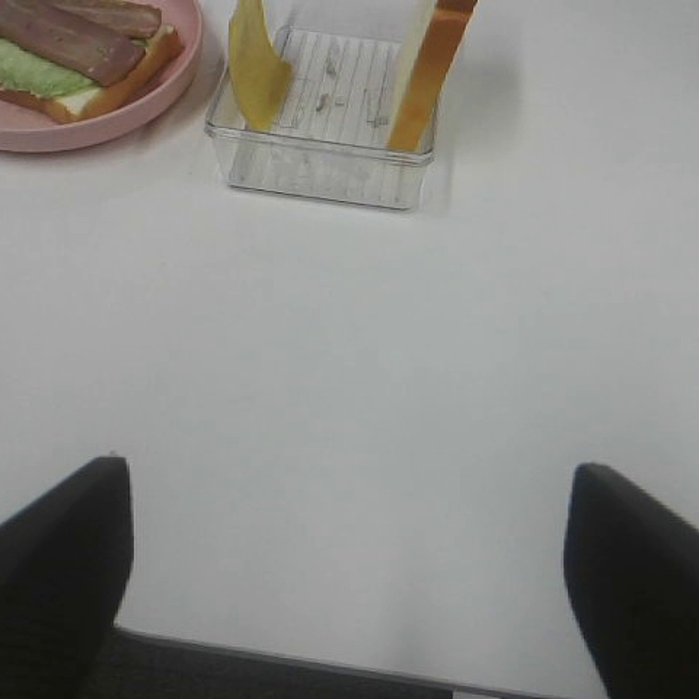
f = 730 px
(1) In a selfie-style mirrored version of this photo, is the bread at (x=98, y=101) on the right side?
Solution: yes
(2) In a left-to-right scan of the image, is the bread at (x=98, y=101) met after or before the midpoint?
Solution: before
